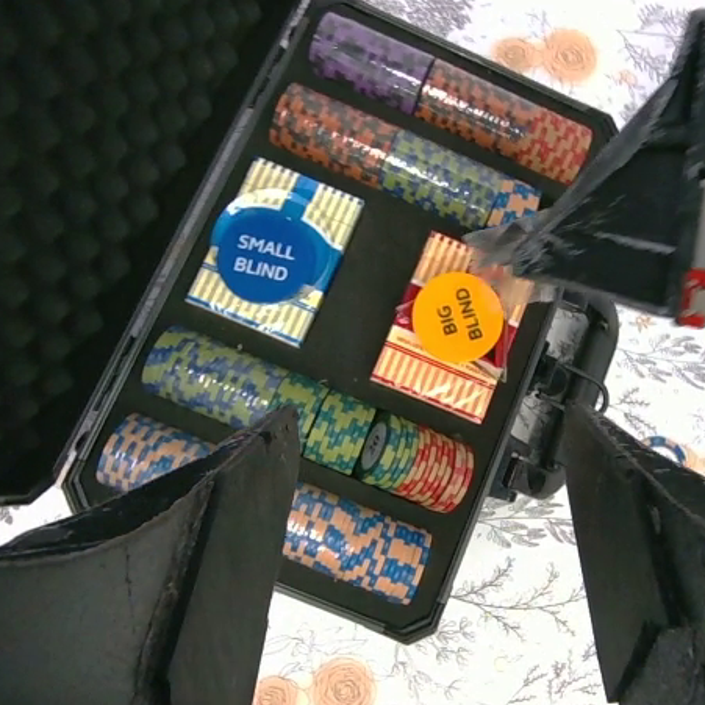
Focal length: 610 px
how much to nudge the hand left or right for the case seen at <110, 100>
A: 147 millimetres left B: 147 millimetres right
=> A
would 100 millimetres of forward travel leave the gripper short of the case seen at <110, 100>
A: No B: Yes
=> B
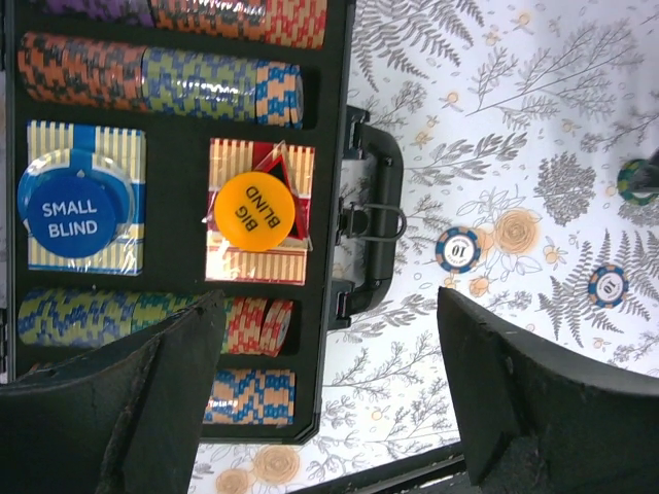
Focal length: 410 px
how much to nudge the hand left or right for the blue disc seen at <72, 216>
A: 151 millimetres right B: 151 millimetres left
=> B
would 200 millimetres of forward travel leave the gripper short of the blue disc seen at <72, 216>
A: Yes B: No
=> B
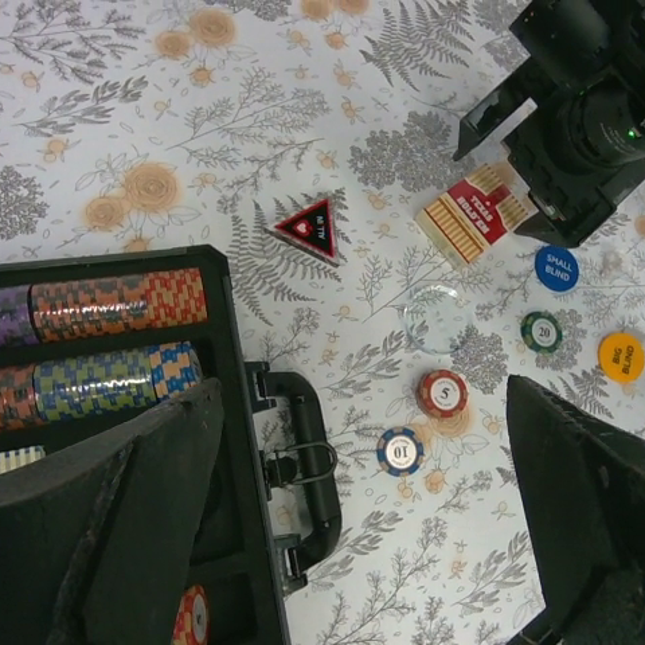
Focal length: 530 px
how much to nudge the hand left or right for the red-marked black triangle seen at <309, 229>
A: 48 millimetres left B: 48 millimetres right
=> A
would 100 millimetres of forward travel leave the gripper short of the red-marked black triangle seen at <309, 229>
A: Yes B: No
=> A
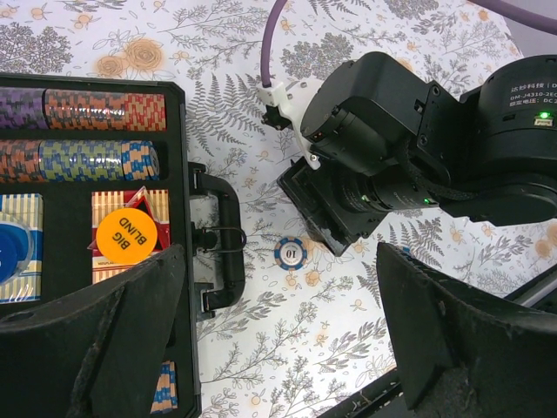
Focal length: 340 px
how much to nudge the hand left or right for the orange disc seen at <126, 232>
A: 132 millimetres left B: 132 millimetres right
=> A
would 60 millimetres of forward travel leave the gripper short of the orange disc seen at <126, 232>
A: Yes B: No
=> A
